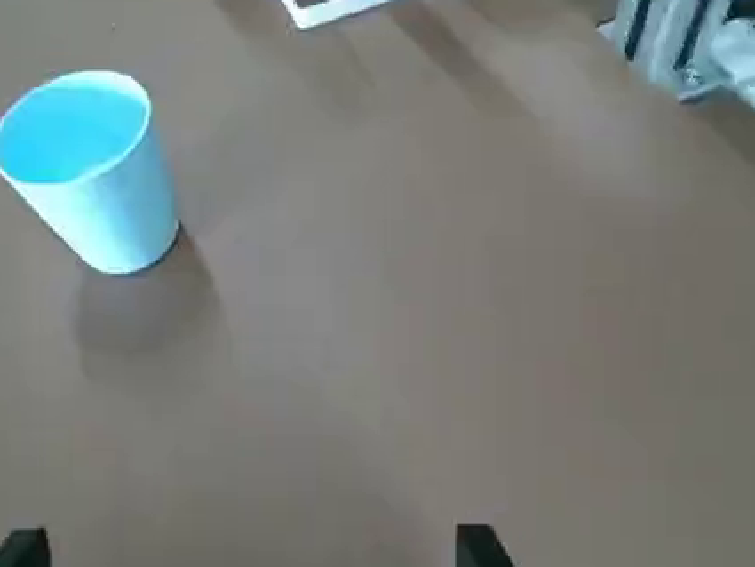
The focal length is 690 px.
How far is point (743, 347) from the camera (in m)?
0.299
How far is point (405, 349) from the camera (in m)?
0.322
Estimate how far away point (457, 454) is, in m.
0.291
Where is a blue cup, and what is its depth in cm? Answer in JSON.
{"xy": [75, 144], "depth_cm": 35.9}
